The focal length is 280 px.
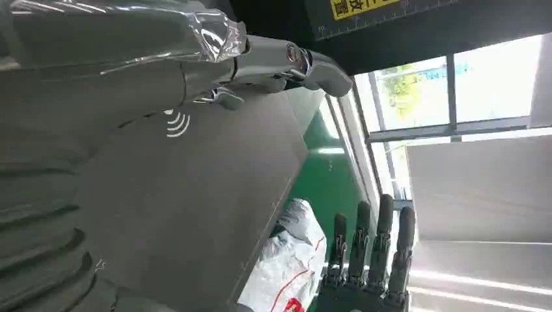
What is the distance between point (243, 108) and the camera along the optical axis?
36.6cm

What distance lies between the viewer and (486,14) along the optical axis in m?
0.264

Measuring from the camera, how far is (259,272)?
14.46 inches

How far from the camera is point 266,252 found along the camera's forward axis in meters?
0.388

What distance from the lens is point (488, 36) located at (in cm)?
27.5

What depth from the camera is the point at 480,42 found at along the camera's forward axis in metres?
0.279

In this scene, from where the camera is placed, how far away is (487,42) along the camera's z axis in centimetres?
27.8

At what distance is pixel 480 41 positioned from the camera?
27.9cm
